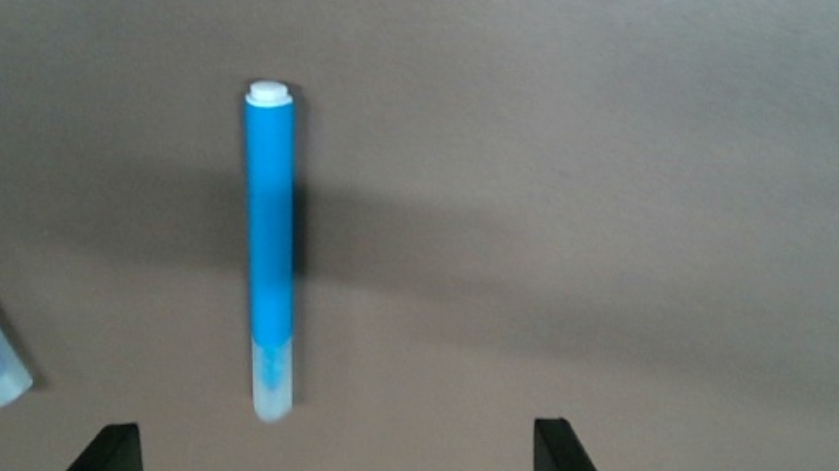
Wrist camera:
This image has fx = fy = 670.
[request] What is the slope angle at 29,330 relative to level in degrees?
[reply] 0
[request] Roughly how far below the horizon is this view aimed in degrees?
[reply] 64
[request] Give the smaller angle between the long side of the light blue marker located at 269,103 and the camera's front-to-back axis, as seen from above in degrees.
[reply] 4
